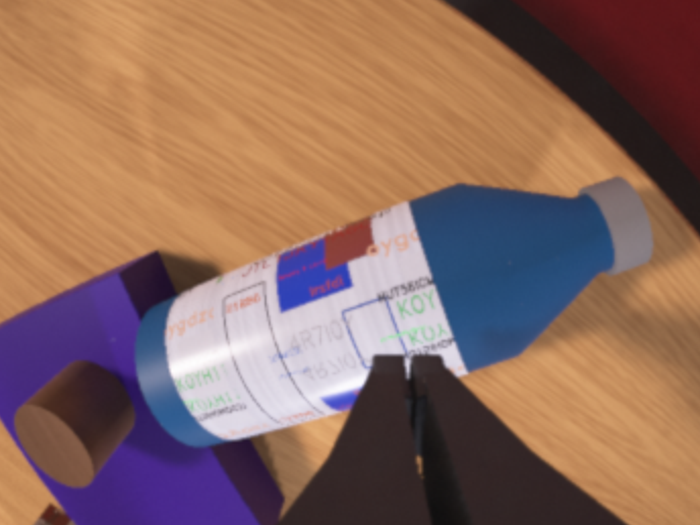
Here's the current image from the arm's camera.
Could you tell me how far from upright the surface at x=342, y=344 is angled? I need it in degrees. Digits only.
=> 83
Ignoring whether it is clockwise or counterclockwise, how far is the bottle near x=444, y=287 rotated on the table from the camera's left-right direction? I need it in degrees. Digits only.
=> 23
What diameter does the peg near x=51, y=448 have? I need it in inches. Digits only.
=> 1.6
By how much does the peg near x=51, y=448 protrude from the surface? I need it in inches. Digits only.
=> 1.4
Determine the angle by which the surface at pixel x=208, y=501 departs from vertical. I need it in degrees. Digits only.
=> 90
